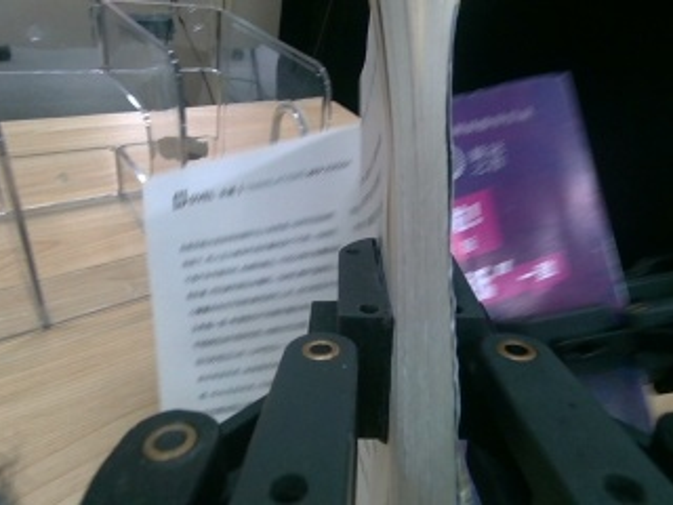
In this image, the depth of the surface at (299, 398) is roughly 62 mm.
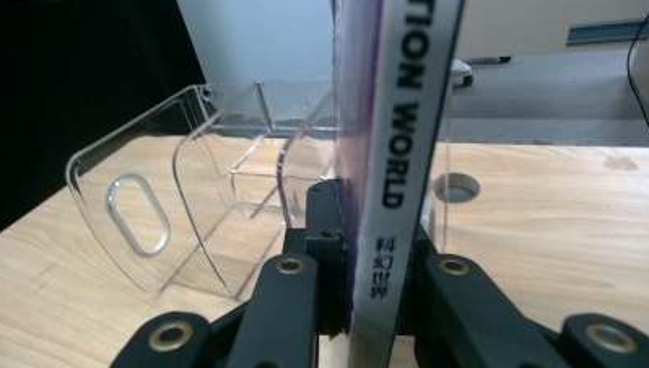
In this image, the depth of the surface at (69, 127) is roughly 1364 mm.
